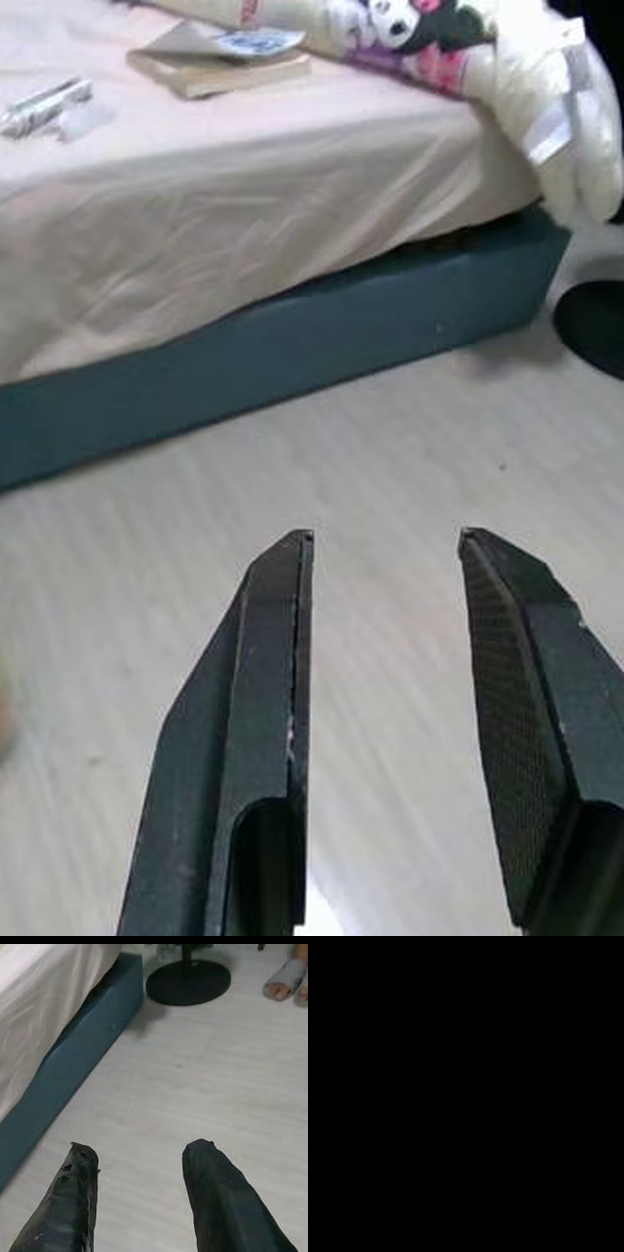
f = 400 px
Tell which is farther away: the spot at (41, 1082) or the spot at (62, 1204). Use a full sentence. For the spot at (41, 1082) versus the spot at (62, 1204), the deeper object is the spot at (41, 1082).
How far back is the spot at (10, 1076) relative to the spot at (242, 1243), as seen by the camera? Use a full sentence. In this image, the spot at (10, 1076) is behind the spot at (242, 1243) by roughly 33.8 inches.
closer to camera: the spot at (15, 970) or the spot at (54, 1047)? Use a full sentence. Comparing how far the spot at (15, 970) and the spot at (54, 1047) are from the camera, the nearer is the spot at (15, 970).
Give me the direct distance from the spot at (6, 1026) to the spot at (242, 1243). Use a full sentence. The spot at (6, 1026) and the spot at (242, 1243) sit about 36.1 inches from each other.
